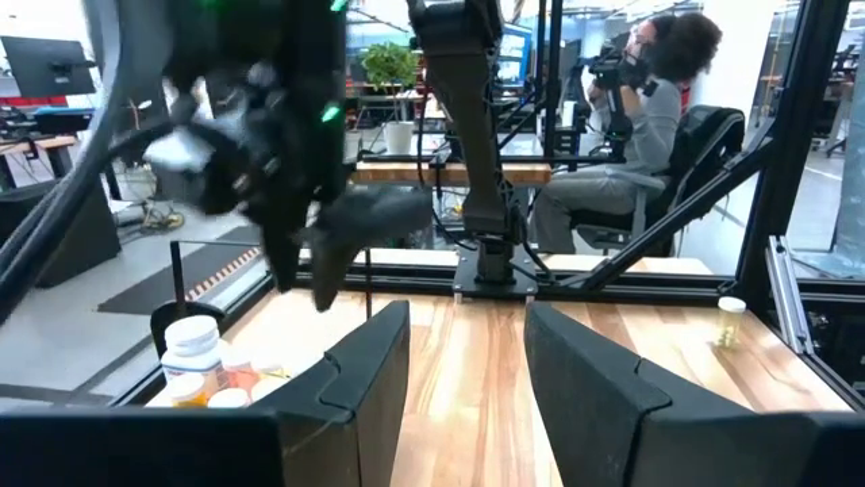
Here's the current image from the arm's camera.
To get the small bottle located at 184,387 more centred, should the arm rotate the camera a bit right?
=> no
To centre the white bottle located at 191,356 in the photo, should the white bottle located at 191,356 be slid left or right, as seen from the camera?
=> right
